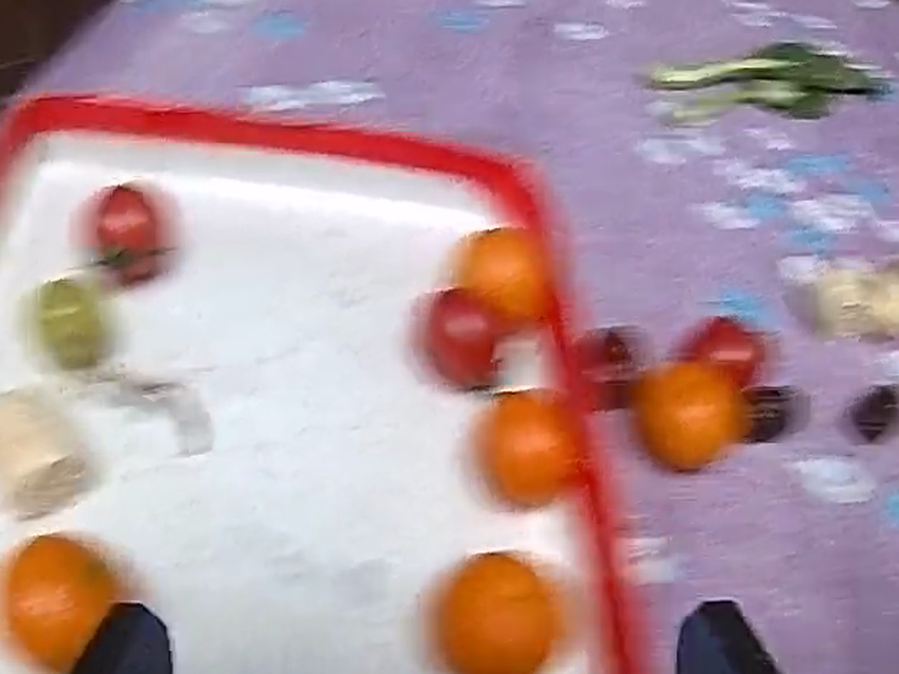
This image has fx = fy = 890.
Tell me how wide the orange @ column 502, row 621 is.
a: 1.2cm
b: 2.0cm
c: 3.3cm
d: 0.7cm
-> c
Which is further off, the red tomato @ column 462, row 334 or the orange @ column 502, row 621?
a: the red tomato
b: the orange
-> a
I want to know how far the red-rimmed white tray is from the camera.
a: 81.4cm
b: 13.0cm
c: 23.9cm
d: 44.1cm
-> c
